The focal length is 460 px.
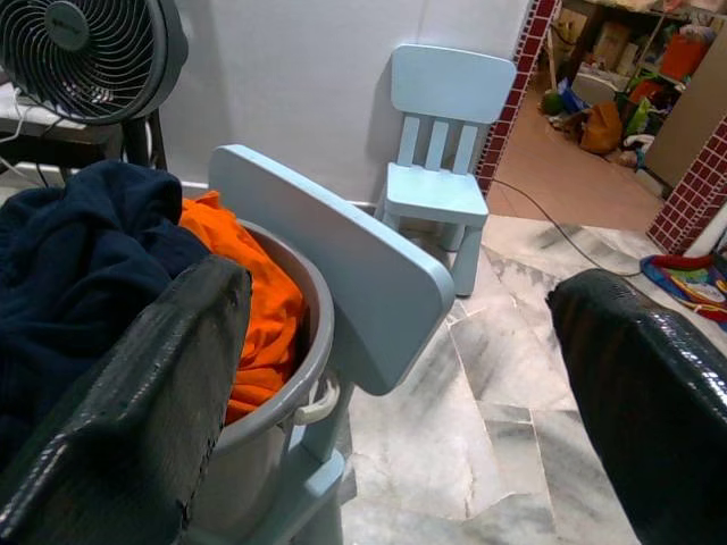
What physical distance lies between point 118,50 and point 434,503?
3.275ft

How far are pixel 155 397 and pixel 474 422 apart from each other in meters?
1.160

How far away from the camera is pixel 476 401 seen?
1.175 metres

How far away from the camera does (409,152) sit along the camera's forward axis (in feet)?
4.990

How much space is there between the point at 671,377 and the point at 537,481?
43.99 inches

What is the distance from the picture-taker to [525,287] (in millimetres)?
1585

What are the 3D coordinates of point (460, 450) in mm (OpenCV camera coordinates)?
(222, 414, 1060)

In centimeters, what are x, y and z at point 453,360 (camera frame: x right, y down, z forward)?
(24.7, 25.2, 127.2)

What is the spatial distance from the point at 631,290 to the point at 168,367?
0.260 ft

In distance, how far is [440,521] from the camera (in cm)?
92.7

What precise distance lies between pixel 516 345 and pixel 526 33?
36.59 inches

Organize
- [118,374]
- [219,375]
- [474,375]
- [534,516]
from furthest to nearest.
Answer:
[474,375], [534,516], [219,375], [118,374]

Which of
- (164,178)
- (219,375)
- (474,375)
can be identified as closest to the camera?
(219,375)

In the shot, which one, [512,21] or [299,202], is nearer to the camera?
[299,202]

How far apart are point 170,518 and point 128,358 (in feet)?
0.085

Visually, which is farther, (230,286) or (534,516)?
(534,516)

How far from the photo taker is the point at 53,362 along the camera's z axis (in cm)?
29.5

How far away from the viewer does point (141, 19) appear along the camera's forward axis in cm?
69.9

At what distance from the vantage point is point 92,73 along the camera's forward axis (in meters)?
0.716

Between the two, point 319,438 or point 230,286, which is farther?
point 319,438

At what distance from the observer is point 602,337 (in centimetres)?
8.2

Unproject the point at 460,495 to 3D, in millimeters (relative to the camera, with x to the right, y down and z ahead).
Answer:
(204, 477, 976)

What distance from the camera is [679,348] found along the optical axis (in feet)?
0.224
